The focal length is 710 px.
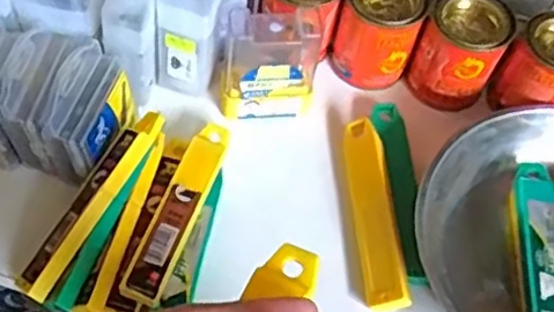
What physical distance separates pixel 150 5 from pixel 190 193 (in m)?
0.119

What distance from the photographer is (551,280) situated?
433mm

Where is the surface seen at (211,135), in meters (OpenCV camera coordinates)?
(-0.044, -0.014, 0.475)

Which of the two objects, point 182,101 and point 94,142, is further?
point 182,101

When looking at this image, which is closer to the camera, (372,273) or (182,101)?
(372,273)

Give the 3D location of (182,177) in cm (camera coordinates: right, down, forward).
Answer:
(-6.0, 1.3, 44.6)

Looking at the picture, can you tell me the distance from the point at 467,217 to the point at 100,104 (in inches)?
9.79

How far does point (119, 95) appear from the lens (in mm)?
457

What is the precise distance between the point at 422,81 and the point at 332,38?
72mm

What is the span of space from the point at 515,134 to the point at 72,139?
0.942ft

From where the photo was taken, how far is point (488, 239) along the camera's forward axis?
479 mm

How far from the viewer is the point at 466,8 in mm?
499

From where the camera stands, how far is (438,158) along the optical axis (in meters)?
0.456

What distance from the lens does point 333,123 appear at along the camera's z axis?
510 mm

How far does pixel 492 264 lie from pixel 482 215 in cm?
3.2

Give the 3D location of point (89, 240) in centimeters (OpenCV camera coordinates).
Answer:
(-11.1, 5.0, 41.4)

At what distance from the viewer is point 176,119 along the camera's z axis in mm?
496

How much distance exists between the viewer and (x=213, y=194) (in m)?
0.457

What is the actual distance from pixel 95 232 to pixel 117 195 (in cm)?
2.6

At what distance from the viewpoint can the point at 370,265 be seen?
0.436 meters
